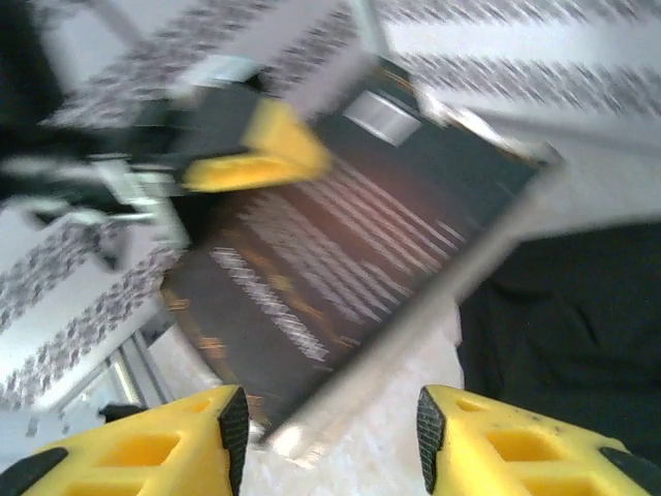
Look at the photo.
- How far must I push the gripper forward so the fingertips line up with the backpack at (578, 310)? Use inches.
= 9.2
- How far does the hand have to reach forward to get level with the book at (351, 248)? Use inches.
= 4.7
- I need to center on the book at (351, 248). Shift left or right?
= right
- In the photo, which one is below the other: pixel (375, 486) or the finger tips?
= Pixel (375, 486)
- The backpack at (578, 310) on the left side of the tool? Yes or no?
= No
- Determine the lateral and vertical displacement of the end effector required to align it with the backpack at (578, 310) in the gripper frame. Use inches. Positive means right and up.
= (8.8, -5.2)
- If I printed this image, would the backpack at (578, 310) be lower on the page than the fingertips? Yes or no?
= No
